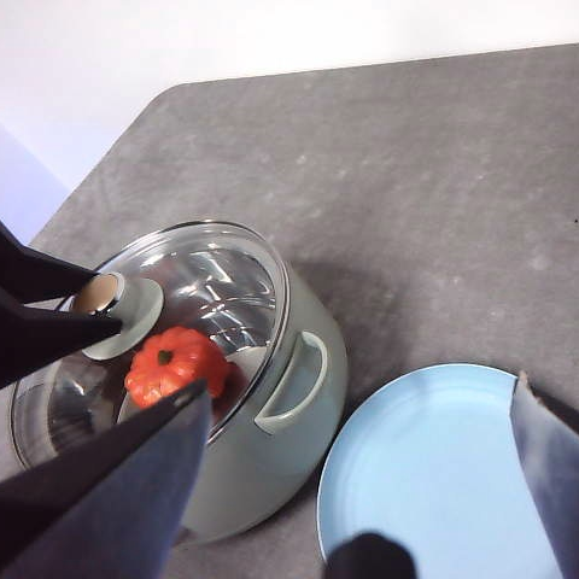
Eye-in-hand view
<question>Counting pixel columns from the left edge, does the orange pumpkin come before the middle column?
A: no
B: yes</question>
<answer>B: yes</answer>
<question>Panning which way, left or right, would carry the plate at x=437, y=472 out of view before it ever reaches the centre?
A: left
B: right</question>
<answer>A: left</answer>
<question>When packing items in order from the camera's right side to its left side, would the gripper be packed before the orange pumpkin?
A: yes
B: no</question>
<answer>A: yes</answer>
